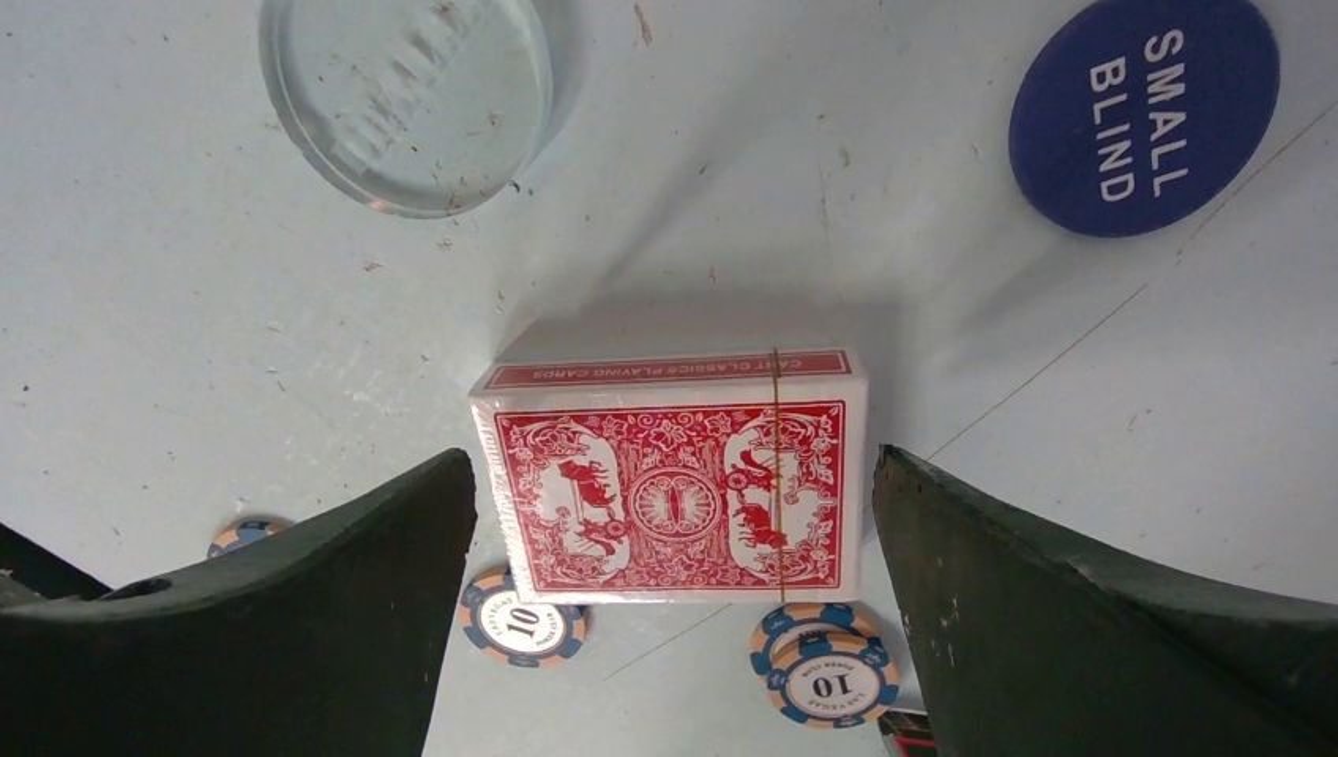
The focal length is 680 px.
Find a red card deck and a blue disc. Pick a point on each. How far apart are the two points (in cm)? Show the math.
Red card deck: at (676, 464), depth ≈ 15.9 cm
Blue disc: at (1144, 103), depth ≈ 13.1 cm
Gap in the image plane ≈ 11.7 cm
Depth gap = 15.9 - 13.1 = 2.8 cm
Total distance = √(gap in the image plane² + depth gap²) = √(11.7² + 2.8²) = 12.0 cm
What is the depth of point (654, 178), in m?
0.148
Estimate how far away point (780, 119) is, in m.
0.140
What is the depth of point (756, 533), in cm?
16.6
